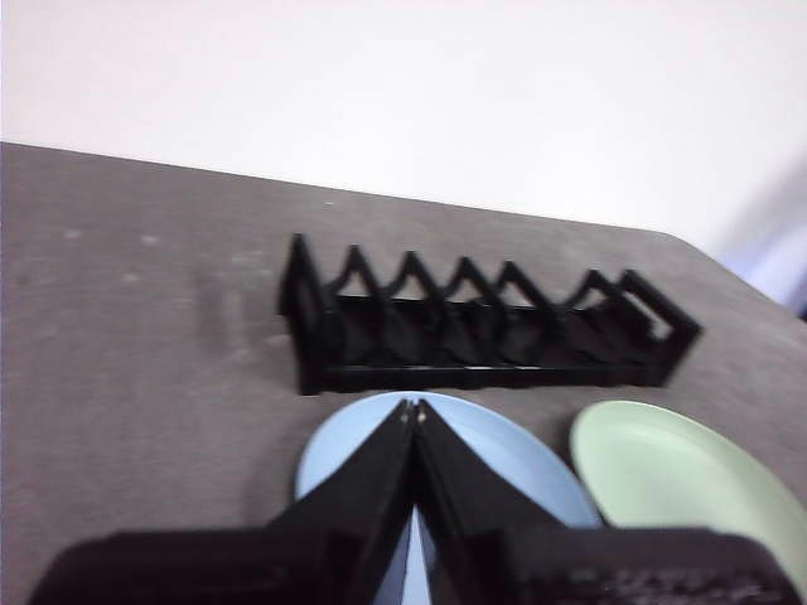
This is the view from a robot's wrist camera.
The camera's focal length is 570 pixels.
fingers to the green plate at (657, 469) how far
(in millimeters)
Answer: Close to 426 mm.
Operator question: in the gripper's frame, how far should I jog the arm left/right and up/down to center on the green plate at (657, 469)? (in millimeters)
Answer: Shift 207 mm to the right and 231 mm down.
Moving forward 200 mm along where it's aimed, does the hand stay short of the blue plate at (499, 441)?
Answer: Yes
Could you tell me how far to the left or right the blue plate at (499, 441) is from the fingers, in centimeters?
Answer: It's 6.6 cm to the right.
